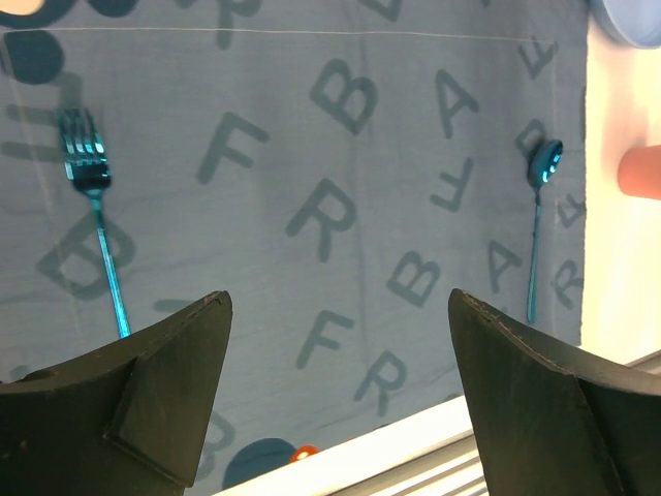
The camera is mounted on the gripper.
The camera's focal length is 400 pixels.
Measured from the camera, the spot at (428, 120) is 36.8 cm away.
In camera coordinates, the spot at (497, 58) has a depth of 39.1 cm.
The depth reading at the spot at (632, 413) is 5.5 cm.
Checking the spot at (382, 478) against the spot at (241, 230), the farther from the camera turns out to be the spot at (382, 478).
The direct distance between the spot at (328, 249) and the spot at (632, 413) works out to 29.4 cm.
